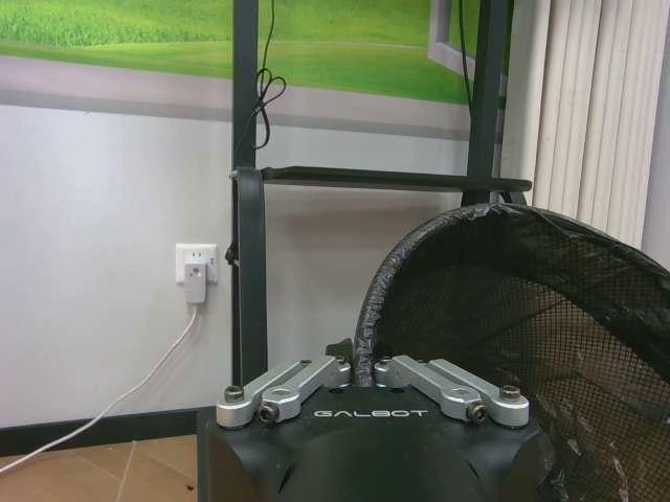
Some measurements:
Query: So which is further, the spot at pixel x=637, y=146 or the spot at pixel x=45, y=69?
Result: the spot at pixel x=637, y=146
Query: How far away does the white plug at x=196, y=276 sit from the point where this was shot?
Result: about 850 mm
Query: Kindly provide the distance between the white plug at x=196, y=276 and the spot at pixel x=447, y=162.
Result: about 644 mm
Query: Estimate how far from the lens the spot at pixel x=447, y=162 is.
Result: about 1010 mm
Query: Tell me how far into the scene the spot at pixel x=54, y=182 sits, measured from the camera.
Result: about 783 mm
